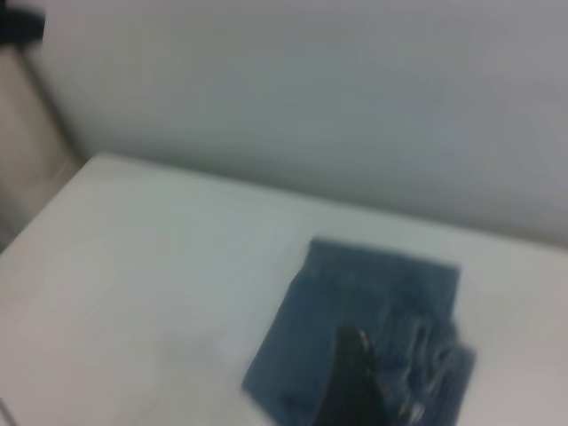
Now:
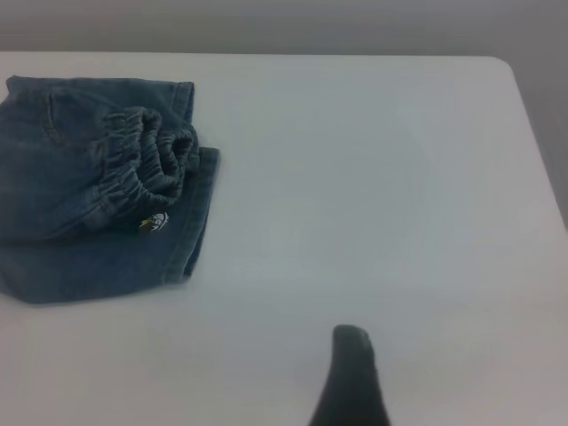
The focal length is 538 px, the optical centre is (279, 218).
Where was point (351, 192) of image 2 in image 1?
out of view
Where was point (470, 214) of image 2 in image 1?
out of view
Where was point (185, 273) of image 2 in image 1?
out of view
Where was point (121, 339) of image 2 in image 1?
out of view
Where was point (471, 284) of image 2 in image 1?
out of view
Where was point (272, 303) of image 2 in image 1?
out of view
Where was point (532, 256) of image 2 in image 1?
out of view
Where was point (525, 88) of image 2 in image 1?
out of view
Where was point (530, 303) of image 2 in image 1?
out of view
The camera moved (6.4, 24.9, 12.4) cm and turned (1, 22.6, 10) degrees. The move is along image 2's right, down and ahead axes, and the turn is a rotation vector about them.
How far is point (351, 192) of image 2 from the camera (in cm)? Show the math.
Same point in image 1: out of view, so can't triangulate
Depth ≈ 57.2 cm
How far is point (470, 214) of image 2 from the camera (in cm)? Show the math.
Same point in image 1: out of view, so can't triangulate
Depth ≈ 54.8 cm
